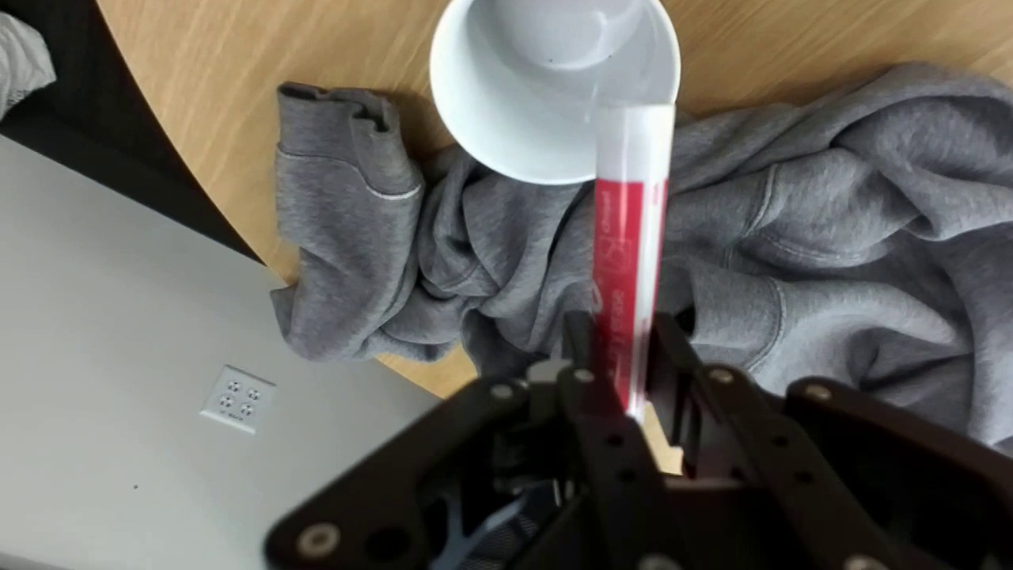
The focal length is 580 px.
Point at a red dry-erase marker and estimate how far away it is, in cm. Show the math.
Pixel: (630, 245)
Endpoints: (592, 258), (659, 263)
Span in pixels = sqrt((659 - 592)**2 + (263 - 258)**2) = 67 px
True span ~ 1.7 cm
Distance from the camera = focal length * true span / span in pixels = 580 * 1.7 / 67 = 14.7 cm
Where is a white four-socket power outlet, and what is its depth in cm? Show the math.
Pixel: (238, 397)
Endpoints: (227, 424), (250, 374)
Span in pixels = sqrt((250 - 227)**2 + (424 - 374)**2) = 55 px
True span ~ 12.7 cm
Distance from the camera = focal length * true span / span in pixels = 580 * 12.7 / 55 = 133.9 cm
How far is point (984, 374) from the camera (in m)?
0.320
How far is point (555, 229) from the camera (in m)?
0.306
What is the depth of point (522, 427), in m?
0.118
